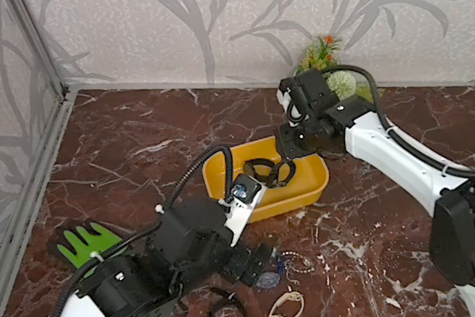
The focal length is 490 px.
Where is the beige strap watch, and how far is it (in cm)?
(289, 304), 88.3 cm
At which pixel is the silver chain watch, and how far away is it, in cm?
(299, 264), 92.6 cm
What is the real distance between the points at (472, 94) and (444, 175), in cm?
69.8
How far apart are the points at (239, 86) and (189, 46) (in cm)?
16.3
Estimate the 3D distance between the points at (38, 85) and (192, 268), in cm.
81.7
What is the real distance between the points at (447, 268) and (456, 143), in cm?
57.2
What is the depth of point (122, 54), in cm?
119.7
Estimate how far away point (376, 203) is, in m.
1.027
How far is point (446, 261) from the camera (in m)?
0.601
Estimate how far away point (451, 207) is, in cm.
56.5
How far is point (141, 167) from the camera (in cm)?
108.6
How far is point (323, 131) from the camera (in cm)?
73.1
